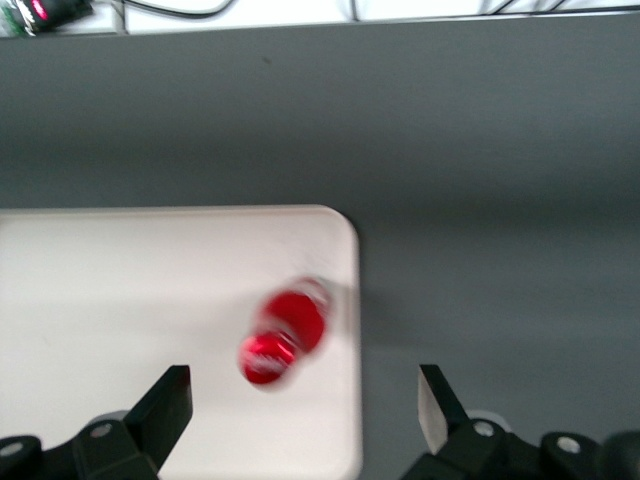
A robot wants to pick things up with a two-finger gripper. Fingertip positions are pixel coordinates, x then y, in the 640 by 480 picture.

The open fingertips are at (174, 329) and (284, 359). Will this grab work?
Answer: No

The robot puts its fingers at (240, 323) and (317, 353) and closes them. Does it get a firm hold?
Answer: Yes

